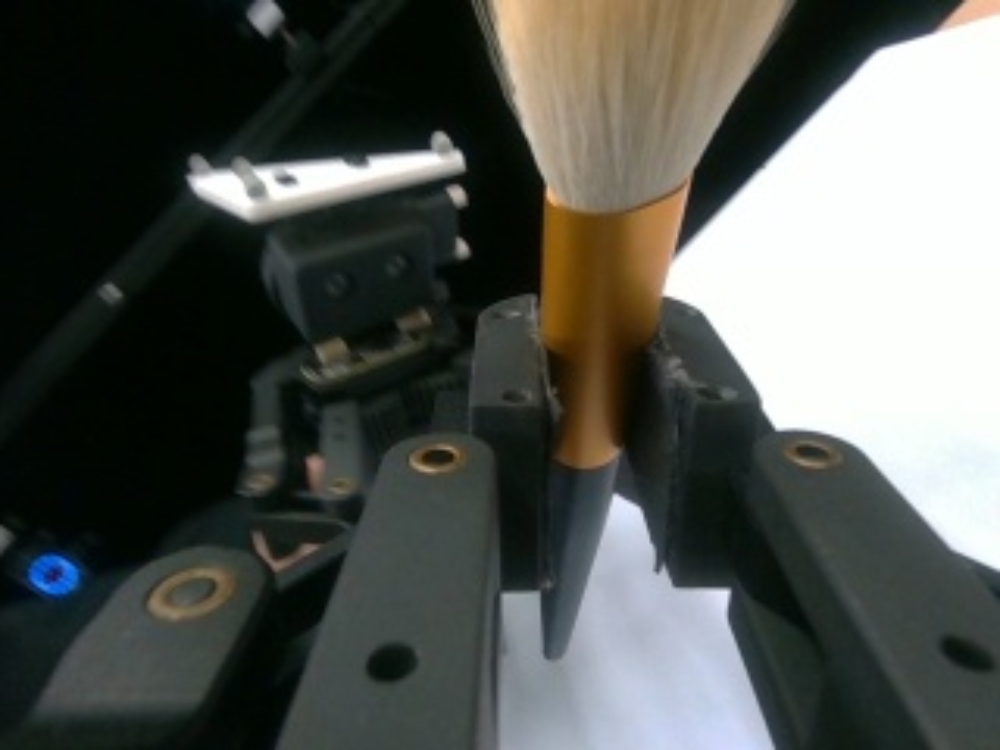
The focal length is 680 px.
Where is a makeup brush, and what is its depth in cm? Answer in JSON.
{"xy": [632, 135], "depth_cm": 7.6}
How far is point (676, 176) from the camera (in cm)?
8.2
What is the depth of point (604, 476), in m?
0.120
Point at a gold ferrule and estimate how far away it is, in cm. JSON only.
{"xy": [607, 251], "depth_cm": 8.8}
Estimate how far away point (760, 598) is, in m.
0.076
